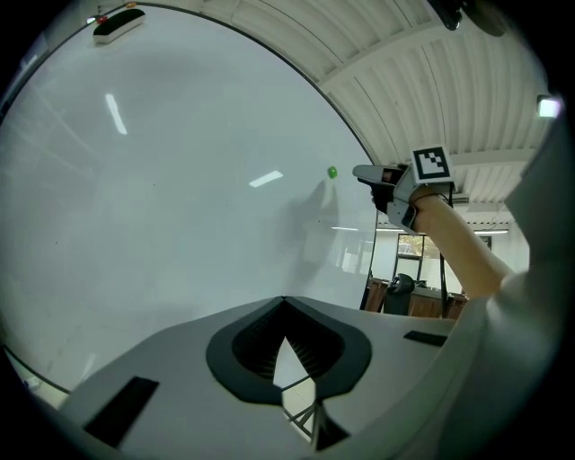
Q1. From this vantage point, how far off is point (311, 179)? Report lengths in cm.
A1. around 27.9 cm

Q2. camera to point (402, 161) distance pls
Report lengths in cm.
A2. around 171.2 cm

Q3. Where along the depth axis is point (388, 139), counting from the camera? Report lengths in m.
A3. around 1.441 m

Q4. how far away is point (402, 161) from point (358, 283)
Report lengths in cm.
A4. around 244.9 cm

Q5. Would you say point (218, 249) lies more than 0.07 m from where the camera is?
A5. yes

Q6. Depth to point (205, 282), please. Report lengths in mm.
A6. around 158 mm

